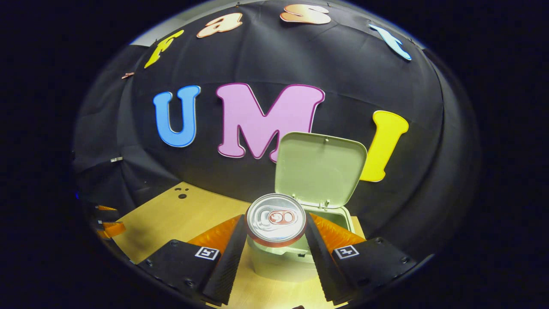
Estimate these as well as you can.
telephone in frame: no
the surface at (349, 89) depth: 31.6 cm
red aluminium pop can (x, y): (276, 219)
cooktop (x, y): cooktop not found
